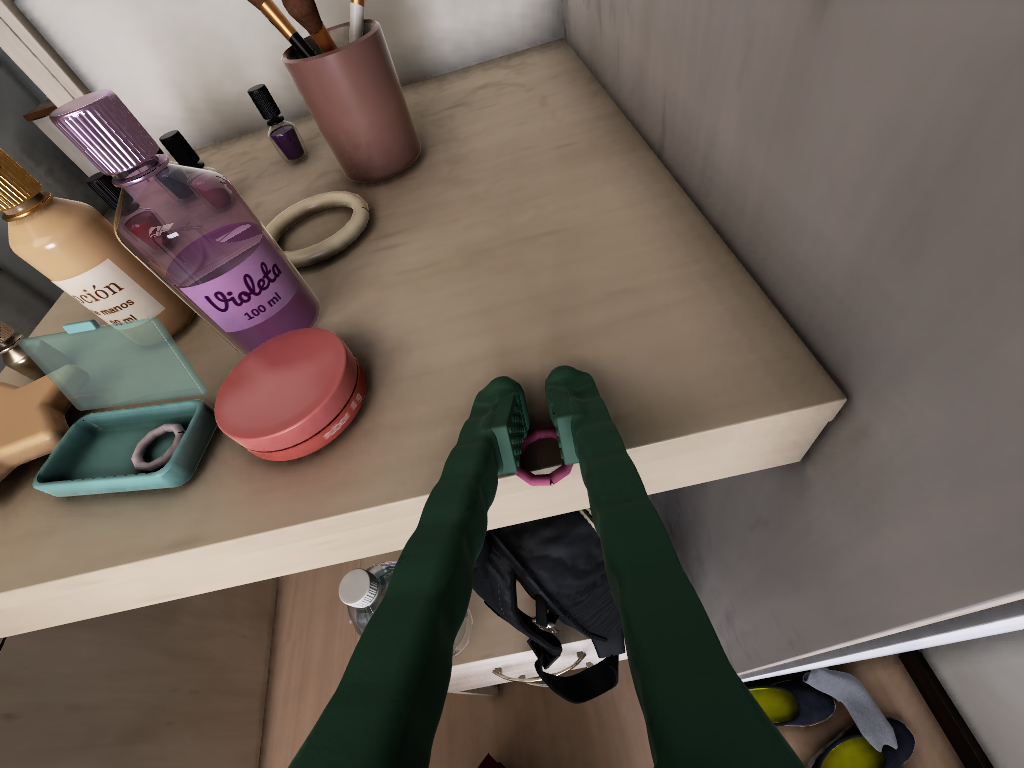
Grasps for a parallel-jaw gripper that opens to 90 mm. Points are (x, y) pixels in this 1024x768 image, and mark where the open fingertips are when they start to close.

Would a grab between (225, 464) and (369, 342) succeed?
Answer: Yes

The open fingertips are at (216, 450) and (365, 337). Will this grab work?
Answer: Yes

